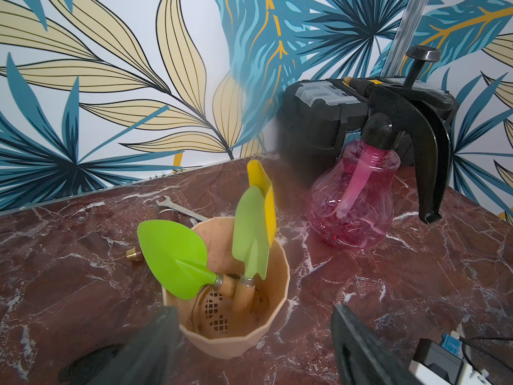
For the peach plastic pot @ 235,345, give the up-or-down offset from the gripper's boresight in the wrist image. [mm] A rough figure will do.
Approximately 120 millimetres down.
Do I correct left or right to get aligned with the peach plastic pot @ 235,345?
Left, I think.
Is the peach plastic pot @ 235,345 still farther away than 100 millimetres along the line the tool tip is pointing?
nope
